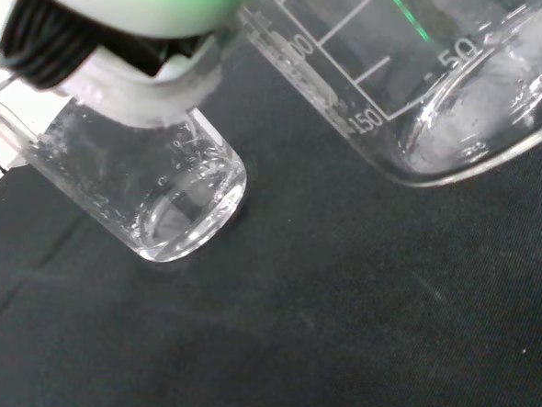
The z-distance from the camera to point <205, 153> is 23cm.
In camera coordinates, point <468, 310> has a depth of 14cm.
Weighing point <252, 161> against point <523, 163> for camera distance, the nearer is point <523, 163>.
